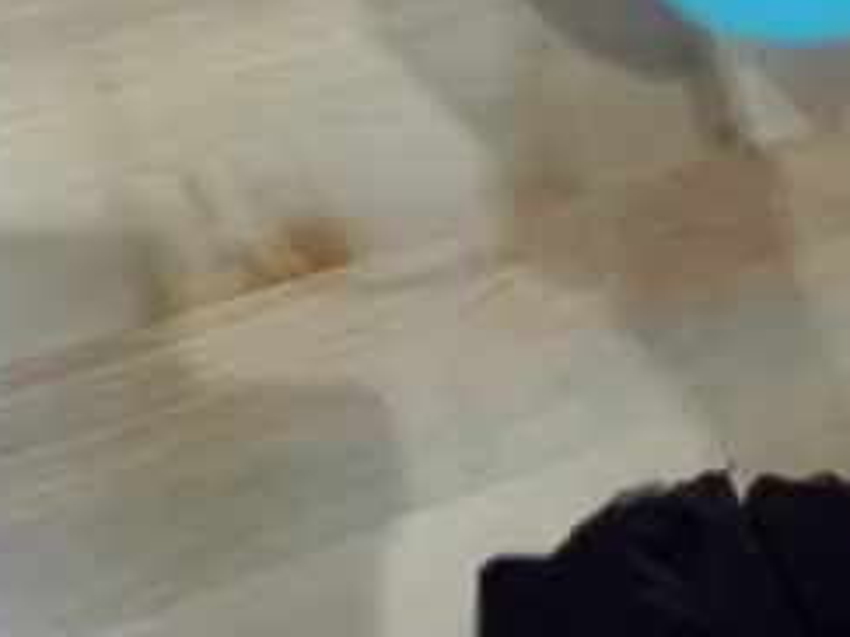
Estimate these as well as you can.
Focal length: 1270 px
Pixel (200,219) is 0.0 centimetres above the table.
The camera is 42.2 centimetres above the table.
